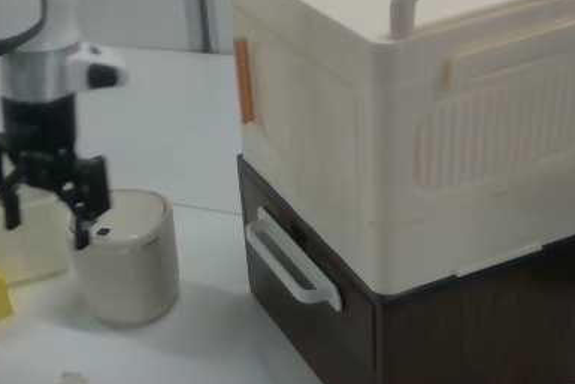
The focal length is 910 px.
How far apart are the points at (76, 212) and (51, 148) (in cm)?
7.4
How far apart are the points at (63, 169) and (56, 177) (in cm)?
1.3
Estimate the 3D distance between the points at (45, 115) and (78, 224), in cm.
12.3
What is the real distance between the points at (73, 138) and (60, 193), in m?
0.06
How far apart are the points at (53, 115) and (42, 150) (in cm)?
3.7
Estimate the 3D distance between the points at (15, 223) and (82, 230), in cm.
9.6
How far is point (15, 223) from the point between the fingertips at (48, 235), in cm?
4.4
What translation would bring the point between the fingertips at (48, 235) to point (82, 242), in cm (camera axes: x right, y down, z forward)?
4.0, 0.9, -3.0
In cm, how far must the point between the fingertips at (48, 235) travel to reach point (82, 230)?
5.6
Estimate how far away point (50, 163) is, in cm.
92.0
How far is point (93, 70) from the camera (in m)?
0.87
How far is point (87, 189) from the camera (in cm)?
91.0
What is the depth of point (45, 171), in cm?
91.6
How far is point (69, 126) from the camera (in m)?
0.90
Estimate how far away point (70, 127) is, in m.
0.91
